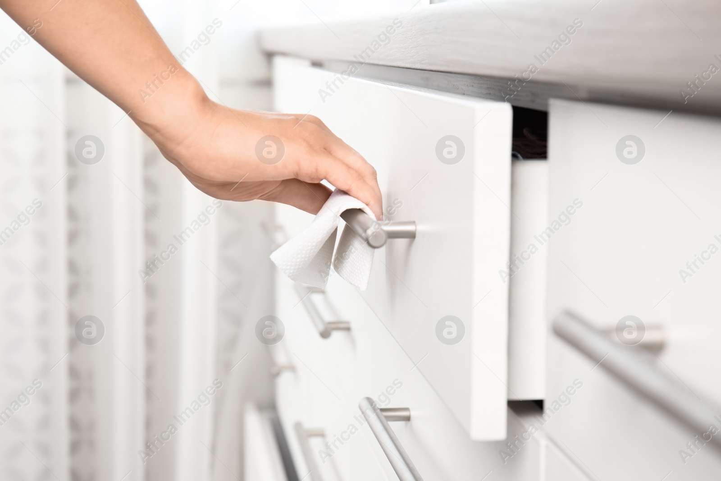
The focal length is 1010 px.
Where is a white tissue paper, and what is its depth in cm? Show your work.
Pixel: (321, 245)
Edges: (288, 276), (374, 216)
Apparent span = sqrt((374 - 288)**2 + (276 - 216)**2) = 105 px
Real span ~ 7.5 cm
Distance = focal length * real span / apparent span = 1010 * 7.5 / 105 = 72.1 cm
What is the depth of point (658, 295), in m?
0.506
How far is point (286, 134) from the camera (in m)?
0.728
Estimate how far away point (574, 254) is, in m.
0.566
